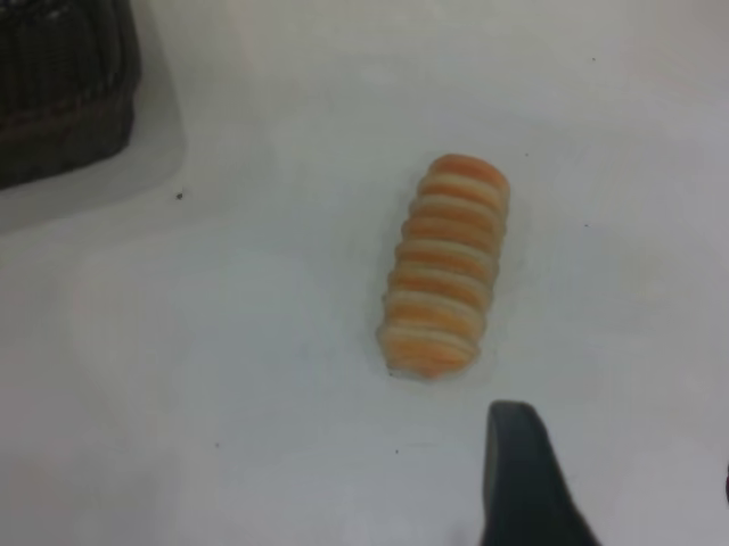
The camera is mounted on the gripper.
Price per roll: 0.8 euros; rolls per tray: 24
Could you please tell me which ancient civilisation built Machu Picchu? The Inca
I'd like the distance from the camera to the long bread @ [443, 267]. Give it in cm. 40.7
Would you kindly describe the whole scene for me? A ridged, golden-brown piece of bread lies on a flat white surface with a few dark specks on it. Part of a dark, basket-like container shows in the top left corner, and a dark gripper finger reaches in from the bottom.
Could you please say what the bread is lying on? A flat, pale surface.
Depth estimate for the black basket @ [63, 85], please. Give it in cm. 45.5
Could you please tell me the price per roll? 0.8 euros
Estimate how far from the lens the spot at [253, 83] is. Give it in cm. 50.9
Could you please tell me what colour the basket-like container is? The container is very dark, close to black.
